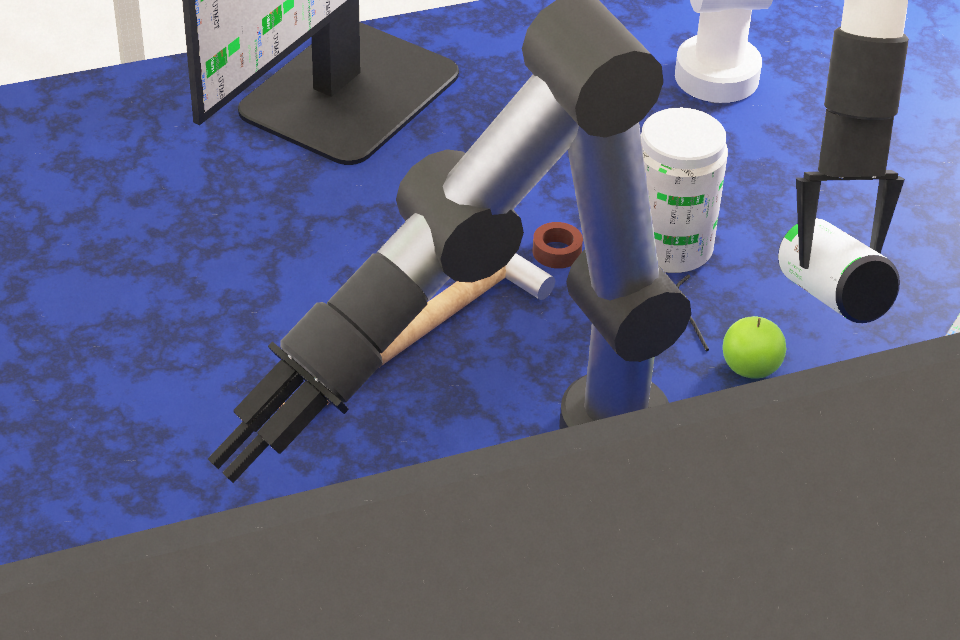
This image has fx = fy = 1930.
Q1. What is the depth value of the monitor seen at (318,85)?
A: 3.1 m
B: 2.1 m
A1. B

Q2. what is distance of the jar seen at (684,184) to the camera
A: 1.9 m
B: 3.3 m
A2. A

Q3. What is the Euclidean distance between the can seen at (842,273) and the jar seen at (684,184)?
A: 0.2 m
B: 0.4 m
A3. A

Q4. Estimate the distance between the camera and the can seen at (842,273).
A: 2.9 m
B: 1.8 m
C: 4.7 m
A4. B

